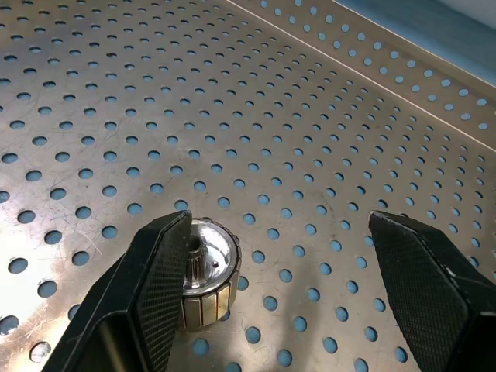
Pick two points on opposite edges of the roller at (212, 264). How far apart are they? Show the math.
Real size ≈ 4.0 cm
Endpoints: (204, 326), (218, 224)
Apparent size = √((218 − 204)² + (326 − 224)²) = 103 px
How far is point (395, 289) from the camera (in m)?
0.085
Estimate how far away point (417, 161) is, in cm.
21.7
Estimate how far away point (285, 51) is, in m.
0.252
